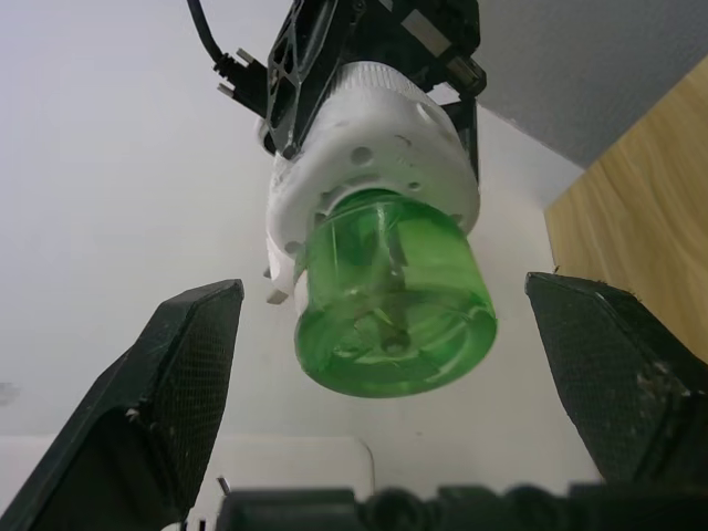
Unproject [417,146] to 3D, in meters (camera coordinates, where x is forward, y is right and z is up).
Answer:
(0.113, 0.016, 0.031)

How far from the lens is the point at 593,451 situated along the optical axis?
3.11 inches

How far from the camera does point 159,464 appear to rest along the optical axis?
0.063m

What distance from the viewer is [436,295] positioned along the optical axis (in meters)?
0.095

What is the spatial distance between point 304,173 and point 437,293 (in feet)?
0.157

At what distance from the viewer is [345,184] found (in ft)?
0.382

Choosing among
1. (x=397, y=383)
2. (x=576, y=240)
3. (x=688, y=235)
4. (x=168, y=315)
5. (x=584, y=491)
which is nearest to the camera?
(x=584, y=491)

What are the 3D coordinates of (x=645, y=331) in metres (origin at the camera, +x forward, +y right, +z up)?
(0.069, 0.046, -0.010)

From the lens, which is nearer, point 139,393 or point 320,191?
point 139,393

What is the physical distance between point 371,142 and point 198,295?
0.183 ft

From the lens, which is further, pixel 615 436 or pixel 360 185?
pixel 360 185

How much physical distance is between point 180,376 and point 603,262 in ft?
1.529

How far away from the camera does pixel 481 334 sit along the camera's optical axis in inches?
4.09

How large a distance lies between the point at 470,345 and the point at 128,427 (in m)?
0.075

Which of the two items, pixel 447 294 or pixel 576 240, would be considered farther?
pixel 576 240

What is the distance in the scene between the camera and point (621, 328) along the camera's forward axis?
0.231 ft

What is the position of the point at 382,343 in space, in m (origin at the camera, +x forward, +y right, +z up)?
(0.104, 0.006, -0.018)

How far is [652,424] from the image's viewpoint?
64 mm

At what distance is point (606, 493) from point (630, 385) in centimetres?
2.0

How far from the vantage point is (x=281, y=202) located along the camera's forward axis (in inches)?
4.70

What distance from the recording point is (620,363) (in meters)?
0.070

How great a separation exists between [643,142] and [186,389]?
1.749 feet

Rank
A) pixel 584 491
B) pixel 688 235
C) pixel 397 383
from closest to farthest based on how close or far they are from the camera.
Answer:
pixel 584 491 → pixel 397 383 → pixel 688 235
